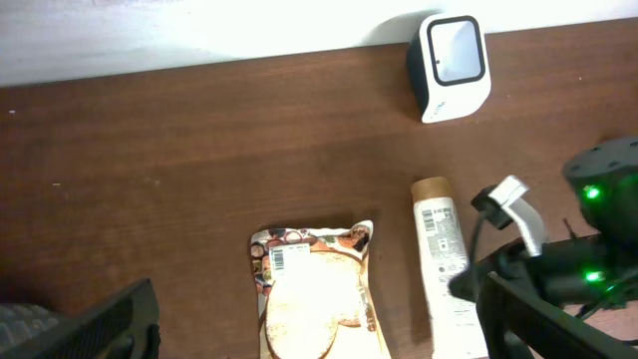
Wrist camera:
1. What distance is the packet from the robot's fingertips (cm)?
30.3
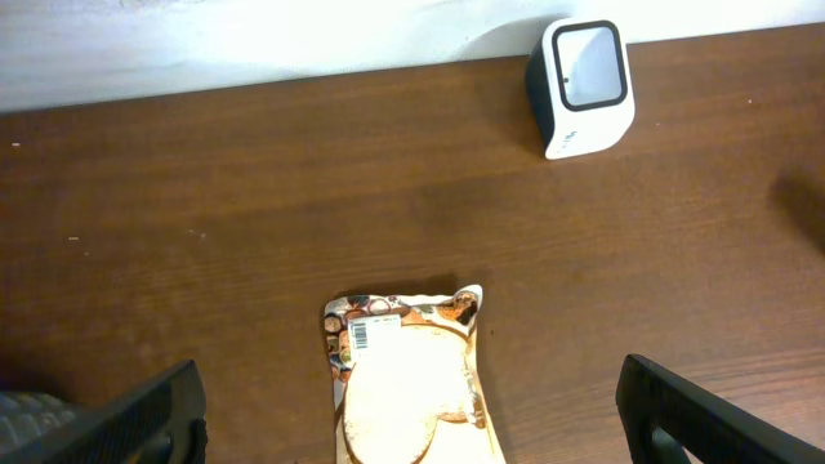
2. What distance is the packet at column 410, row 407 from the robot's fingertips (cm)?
30.5
